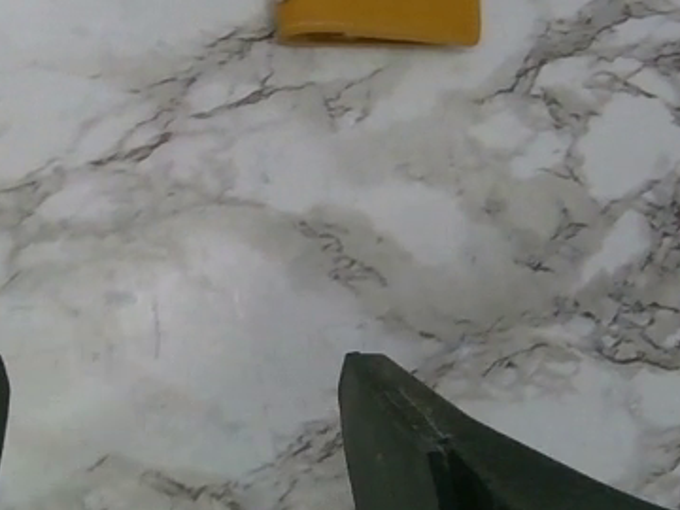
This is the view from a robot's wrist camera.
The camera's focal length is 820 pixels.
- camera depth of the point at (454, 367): 31.4 centimetres
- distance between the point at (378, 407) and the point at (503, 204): 22.4 centimetres
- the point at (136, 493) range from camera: 26.4 centimetres
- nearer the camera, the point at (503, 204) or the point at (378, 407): the point at (378, 407)
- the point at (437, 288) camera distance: 31.5 centimetres
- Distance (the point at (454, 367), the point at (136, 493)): 12.5 centimetres
